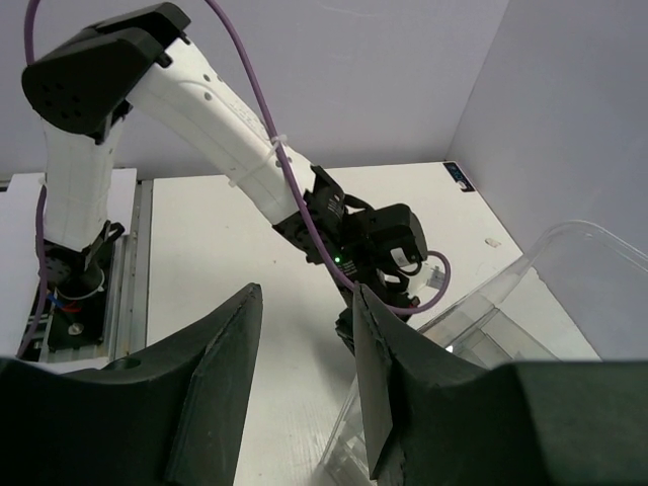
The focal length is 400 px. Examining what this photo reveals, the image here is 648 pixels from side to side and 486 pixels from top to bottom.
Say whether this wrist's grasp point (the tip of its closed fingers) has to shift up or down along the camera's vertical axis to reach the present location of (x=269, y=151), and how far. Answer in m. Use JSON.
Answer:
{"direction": "up", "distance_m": 0.110}

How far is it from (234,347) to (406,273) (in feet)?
1.287

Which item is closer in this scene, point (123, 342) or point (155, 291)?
point (123, 342)

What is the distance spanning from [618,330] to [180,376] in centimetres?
45.5

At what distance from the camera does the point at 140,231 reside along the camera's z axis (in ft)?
2.349

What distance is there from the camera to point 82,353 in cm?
54.5

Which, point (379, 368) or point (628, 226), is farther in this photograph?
point (628, 226)

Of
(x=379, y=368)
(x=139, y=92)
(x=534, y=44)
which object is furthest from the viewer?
(x=534, y=44)

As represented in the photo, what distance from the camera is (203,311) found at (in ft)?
2.024

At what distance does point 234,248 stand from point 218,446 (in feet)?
2.096

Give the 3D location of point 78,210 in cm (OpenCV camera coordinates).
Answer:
(-28.5, -4.5, 45.5)

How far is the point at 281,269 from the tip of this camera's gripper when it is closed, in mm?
547

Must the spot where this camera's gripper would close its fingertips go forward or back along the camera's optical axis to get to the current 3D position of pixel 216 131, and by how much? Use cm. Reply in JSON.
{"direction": "forward", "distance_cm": 21.1}

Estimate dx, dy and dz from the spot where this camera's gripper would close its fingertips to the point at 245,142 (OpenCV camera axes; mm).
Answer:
(-67, -115, 217)

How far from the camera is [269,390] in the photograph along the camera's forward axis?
0.546 m

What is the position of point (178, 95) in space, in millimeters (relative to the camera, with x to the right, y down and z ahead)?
(-125, -131, 338)

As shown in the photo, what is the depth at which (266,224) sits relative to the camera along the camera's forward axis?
762 mm

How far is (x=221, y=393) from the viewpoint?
0.091 meters

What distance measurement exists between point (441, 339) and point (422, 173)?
0.563 m

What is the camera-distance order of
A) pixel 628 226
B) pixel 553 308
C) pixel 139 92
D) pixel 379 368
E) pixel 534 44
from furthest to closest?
pixel 534 44
pixel 628 226
pixel 553 308
pixel 139 92
pixel 379 368

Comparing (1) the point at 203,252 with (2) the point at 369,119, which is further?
(2) the point at 369,119

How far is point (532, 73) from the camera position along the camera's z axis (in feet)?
2.392

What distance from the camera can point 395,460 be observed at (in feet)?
0.232

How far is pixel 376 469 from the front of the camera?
0.091 metres

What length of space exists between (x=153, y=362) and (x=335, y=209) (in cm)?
36.9

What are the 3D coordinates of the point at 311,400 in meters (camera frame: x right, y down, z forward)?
(-0.018, 0.208, 0.544)

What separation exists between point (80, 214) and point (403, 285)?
392mm
